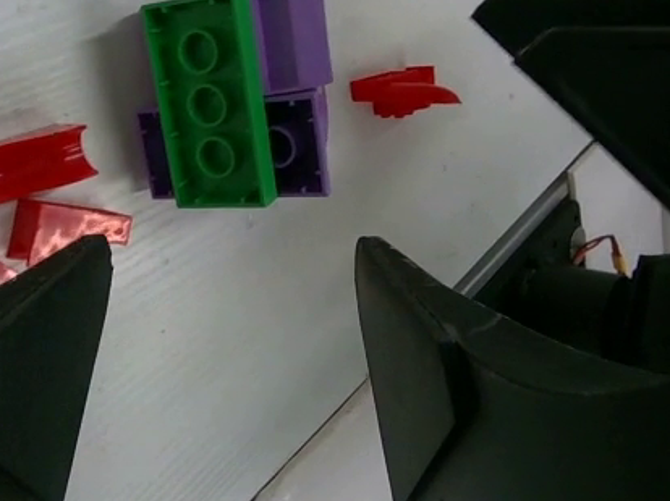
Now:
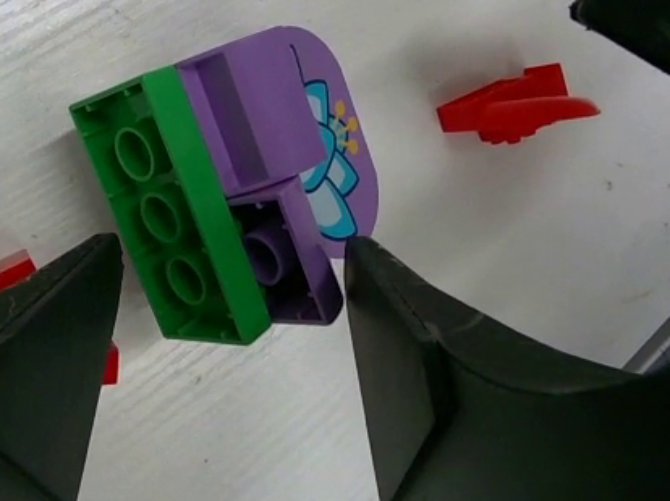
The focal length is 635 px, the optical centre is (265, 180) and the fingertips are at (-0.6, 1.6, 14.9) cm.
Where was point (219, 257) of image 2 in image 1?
[257, 138]
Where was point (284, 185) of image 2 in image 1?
[313, 91]
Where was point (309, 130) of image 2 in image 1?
[327, 58]
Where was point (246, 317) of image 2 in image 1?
[268, 187]
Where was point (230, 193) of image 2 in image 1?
[266, 93]
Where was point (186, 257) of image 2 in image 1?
[222, 138]
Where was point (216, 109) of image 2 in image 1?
[265, 29]
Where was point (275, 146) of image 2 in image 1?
[308, 64]
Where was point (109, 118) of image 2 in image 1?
[169, 22]
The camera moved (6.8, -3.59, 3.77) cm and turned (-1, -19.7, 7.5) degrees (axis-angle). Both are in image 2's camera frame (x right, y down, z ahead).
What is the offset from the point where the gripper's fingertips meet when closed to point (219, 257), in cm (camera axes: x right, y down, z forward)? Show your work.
Match in image 1: (257, 138)
Lens distortion: small
Corrected for the turn = (257, 138) rotated by (1, 19.7, -7.5) degrees = (476, 111)
Disparity in x = 476 - 219 = 257 px
Pixels from centre = 476 - 265 = 211 px
Depth = (focal length * move right - pixels from centre * move ahead) / disparity = (635 * 6.8 - 211 * 3.77) / 257 = (4318 - 795.47) / 257 = 3522.53 / 257 = 13.7 cm
Right of the camera = (x - centre x) * depth / focal length = (219 - 265) * 13.7 / 635 = -1.0 cm
Down from the camera = (y - centre y) * depth / focal length = (257 - 180) * 13.7 / 635 = 1.7 cm
Offset = (right, down, depth) - fingertips = (-1.0, 1.7, 13.7) - (-0.6, 1.6, 14.9) = (-0.4, 0.1, -1.2) cm
Would closing now pinch that exact spot? yes
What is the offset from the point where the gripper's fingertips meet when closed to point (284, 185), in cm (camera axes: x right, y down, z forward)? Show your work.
Match in image 1: (313, 91)
Lens distortion: small
Corrected for the turn = (313, 91) rotated by (1, 19.7, -7.5) degrees = (533, 50)
Disparity in x = 533 - 284 = 249 px
Pixels from centre = 533 - 265 = 268 px
Depth = (focal length * move right - pixels from centre * move ahead) / disparity = (635 * 6.8 - 268 * 3.77) / 249 = (4318 - 1010.36) / 249 = 3307.64 / 249 = 13.3 cm
Right of the camera = (x - centre x) * depth / focal length = (284 - 265) * 13.3 / 635 = 0.4 cm
Down from the camera = (y - centre y) * depth / focal length = (185 - 180) * 13.3 / 635 = 0.1 cm
Offset = (right, down, depth) - fingertips = (0.4, 0.1, 13.3) - (-0.6, 1.6, 14.9) = (1.0, -1.5, -1.6) cm
Would closing now pinch that exact spot? no
